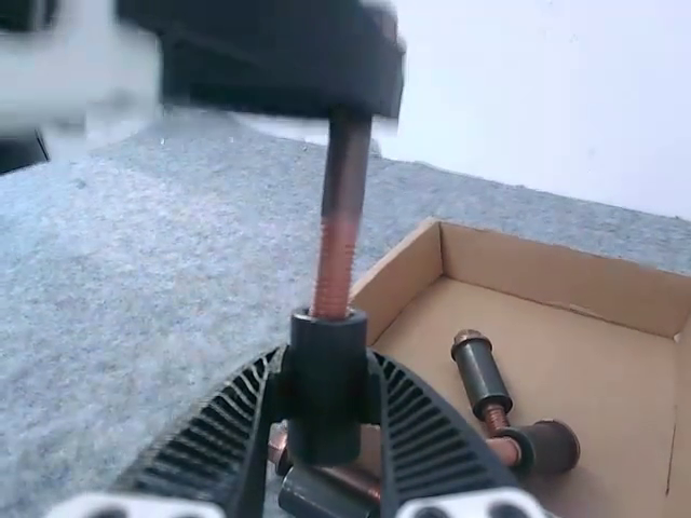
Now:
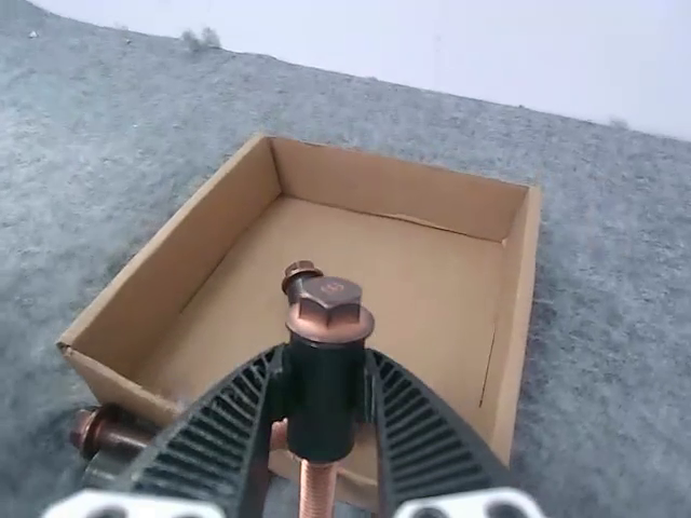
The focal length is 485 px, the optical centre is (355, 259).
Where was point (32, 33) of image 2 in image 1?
[227, 139]
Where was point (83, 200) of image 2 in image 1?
[270, 265]
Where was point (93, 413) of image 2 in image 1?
[290, 434]
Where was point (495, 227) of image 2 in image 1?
[667, 320]
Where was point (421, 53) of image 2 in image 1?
[572, 165]
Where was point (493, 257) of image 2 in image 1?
[666, 351]
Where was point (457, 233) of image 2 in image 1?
[623, 325]
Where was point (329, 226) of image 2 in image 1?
[490, 305]
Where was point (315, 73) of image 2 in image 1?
[466, 179]
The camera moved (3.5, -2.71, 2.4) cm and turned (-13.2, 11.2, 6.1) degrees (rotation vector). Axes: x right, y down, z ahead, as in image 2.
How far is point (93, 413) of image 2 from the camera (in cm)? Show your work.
In image 1: (290, 434)
Lens distortion: small
Corrected for the turn = (290, 434) rotated by (13.2, -11.2, -6.1) degrees = (209, 331)
Shift in x = 209 - 93 = 116 px
Pixels from centre = 209 - 355 = -146 px
Depth = (focal length * move right - pixels from centre * move ahead) / shift = (485 * 3.5 - (-146) * 2.4) / 116 = (1697.5 - (-350.4)) / 116 = 2047.9 / 116 = 17.7 cm
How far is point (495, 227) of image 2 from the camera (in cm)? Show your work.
In image 1: (667, 320)
Lens distortion: small
Corrected for the turn = (667, 320) rotated by (13.2, -11.2, -6.1) degrees = (546, 181)
Shift in x = 546 - 495 = 51 px
Pixels from centre = 546 - 355 = 191 px
Depth = (focal length * move right - pixels from centre * move ahead) / shift = (485 * 3.5 - 191 * 2.4) / 51 = (1697.5 - 458.4) / 51 = 1239.1 / 51 = 24.3 cm
